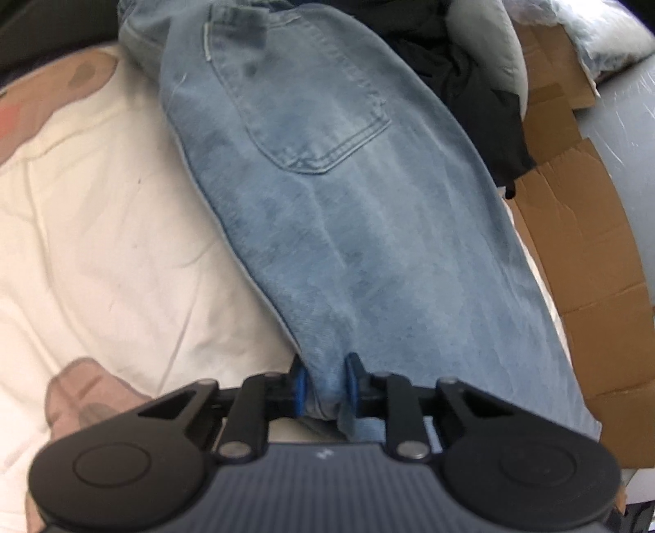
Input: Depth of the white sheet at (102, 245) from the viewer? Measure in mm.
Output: 135 mm.
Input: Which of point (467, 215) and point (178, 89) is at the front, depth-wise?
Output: Point (178, 89).
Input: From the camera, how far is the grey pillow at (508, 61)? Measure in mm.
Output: 247 mm.
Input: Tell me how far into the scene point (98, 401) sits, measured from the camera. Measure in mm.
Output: 115 mm.
